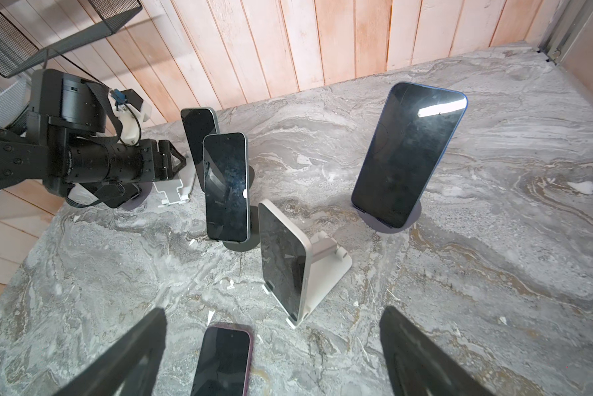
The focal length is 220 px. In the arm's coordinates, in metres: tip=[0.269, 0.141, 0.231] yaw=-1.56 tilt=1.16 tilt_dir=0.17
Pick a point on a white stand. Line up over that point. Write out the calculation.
White stand: pixel (331, 264)
Where the gripper would land: (333, 355)
Error right in the image ≈ 0.015 m
Error up in the image ≈ 0.095 m
Image right, in the arm's axes = (cos(yaw), sin(yaw)) = (cos(-1.56), sin(-1.56)) = (0.011, -1.000)
Image up, in the arm's axes = (-sin(yaw), cos(yaw)) = (1.000, 0.011)
Move = error right × image right + error up × image up = 0.015 × (0.011, -1.000) + 0.095 × (1.000, 0.011) = (0.095, -0.014) m
Target = tip + move = (0.269, 0.141) + (0.095, -0.014) = (0.364, 0.127) m
Length of the move = √(0.095² + (-0.014)²) = 0.096 m
Lined up before the move (within 0.02 m)? 0.096 ≥ 0.02, so no
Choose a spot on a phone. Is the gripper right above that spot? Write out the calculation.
Phone: pixel (422, 112)
Where the gripper would land: (333, 355)
Error right in the image ≈ 0.138 m
Error up in the image ≈ 0.181 m
Image right, in the arm's axes = (cos(yaw), sin(yaw)) = (cos(-1.56), sin(-1.56)) = (0.011, -1.000)
Image up, in the arm's axes = (-sin(yaw), cos(yaw)) = (1.000, 0.011)
Move = error right × image right + error up × image up = 0.138 × (0.011, -1.000) + 0.181 × (1.000, 0.011) = (0.183, -0.136) m
Target = tip + move = (0.269, 0.141) + (0.183, -0.136) = (0.452, 0.005) m
Length of the move = √(0.183² + (-0.136)²) = 0.228 m
Lined up (within 0.02 m)? 0.228 ≥ 0.02, so no
